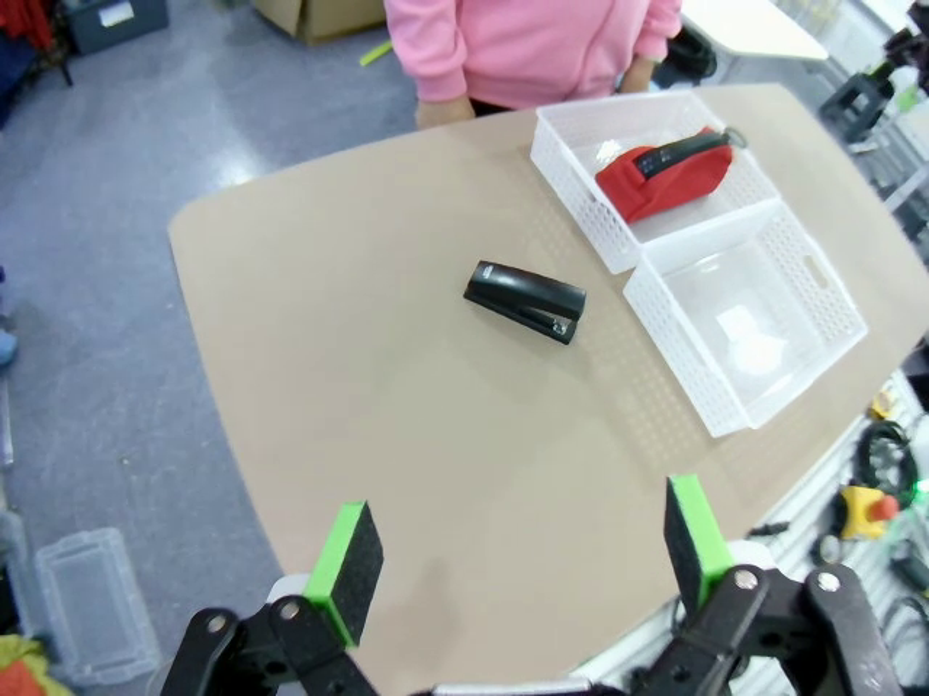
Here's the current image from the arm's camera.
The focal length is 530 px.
[request] Nudge the pouch a little rightward in the picture: are the stapler and the pouch then further apart or closer together?
[reply] Further apart
[request] Suppose the image is cut down the middle and the two halves trade places. Would the pouch then sit in the right-hand half?
[reply] No
[request] Suppose the image is a map with north at the bottom. Is the stapler north of the pouch?
[reply] Yes
